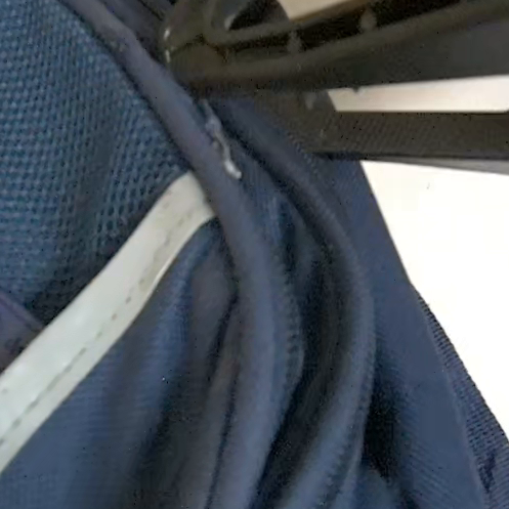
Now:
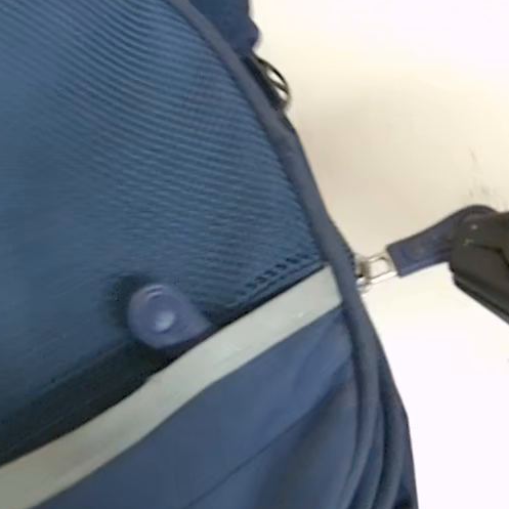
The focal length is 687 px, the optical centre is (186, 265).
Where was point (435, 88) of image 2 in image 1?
out of view
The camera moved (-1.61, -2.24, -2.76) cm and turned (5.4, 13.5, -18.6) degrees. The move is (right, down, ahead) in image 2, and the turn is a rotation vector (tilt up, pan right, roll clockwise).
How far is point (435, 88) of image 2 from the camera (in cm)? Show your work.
Same point in image 1: out of view, so can't triangulate
Estimated depth ≈ 39.6 cm
